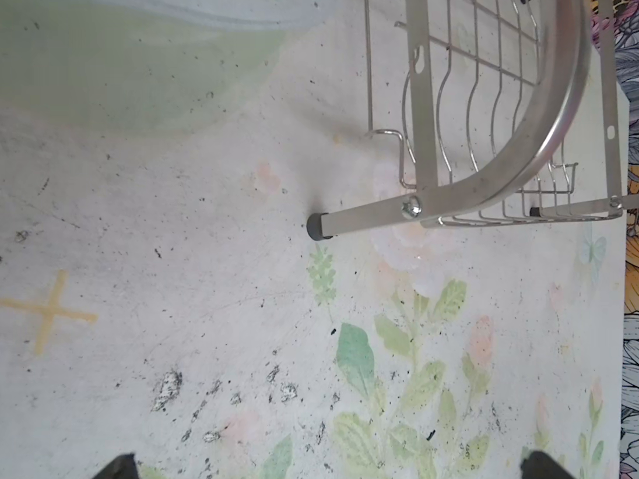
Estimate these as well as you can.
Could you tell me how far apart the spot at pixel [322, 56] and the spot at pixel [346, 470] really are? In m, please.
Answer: 0.251 m.
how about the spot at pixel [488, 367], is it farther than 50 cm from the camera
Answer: No.
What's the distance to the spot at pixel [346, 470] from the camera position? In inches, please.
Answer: 9.9 in.
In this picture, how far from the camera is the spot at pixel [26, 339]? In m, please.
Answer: 0.156 m.
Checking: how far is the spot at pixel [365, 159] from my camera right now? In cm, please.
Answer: 27.5 cm.
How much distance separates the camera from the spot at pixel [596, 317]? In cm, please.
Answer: 55.0 cm.
